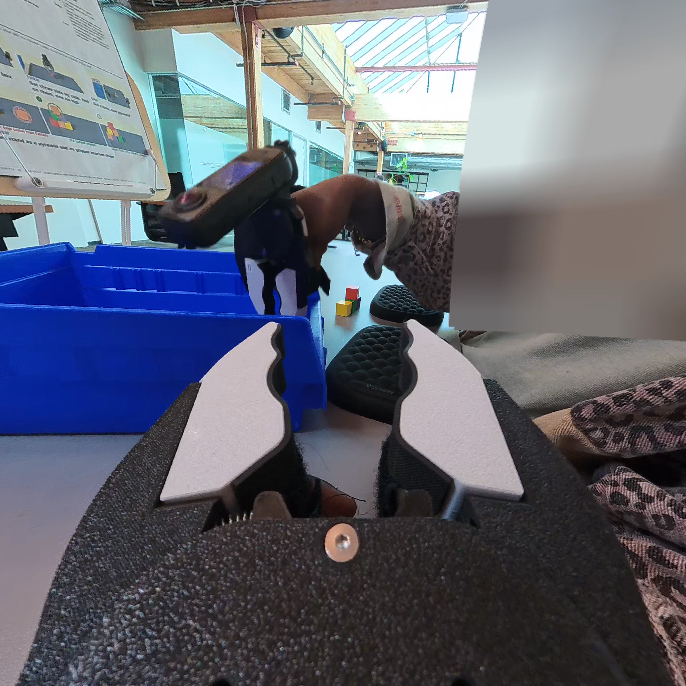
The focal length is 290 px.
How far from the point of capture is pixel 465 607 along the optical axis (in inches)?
1.67

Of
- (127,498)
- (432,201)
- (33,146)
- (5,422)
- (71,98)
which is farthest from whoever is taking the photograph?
(71,98)

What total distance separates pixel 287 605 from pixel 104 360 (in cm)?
19.3

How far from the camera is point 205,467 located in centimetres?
6.7

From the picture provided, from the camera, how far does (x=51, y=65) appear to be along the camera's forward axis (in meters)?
0.439

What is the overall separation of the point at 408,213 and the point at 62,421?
347 millimetres

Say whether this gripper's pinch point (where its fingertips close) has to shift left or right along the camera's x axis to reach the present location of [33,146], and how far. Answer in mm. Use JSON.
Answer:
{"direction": "left", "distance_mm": 445}

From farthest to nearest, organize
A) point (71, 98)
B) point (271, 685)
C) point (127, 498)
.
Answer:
point (71, 98)
point (127, 498)
point (271, 685)

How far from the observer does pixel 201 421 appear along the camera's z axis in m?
0.078

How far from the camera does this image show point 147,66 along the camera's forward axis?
4324 millimetres

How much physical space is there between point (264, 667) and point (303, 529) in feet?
0.055

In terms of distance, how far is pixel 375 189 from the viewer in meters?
0.307

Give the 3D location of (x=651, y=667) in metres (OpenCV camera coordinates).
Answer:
(0.043, 0.045, 0.040)

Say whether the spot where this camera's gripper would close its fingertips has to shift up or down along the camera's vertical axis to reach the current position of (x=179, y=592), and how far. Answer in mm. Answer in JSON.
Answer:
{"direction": "down", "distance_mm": 47}

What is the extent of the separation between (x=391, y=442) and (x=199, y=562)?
0.049m

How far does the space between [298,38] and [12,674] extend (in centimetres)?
648.4

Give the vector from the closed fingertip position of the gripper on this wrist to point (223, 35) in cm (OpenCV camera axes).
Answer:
(-181.4, -467.9, 423.8)

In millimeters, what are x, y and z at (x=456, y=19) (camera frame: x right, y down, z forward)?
(1403, -3998, 3560)

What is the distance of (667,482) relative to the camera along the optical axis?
0.159 metres

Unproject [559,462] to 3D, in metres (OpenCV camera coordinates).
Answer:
(0.050, 0.027, 0.066)

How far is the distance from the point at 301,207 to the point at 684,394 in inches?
11.37

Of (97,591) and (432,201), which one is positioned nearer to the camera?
(97,591)

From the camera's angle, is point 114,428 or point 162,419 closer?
point 162,419

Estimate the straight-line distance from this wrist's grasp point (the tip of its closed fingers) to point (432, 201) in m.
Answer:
0.272

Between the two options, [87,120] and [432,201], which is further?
[87,120]

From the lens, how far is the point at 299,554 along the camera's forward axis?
1.90 inches

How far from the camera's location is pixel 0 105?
38.4cm
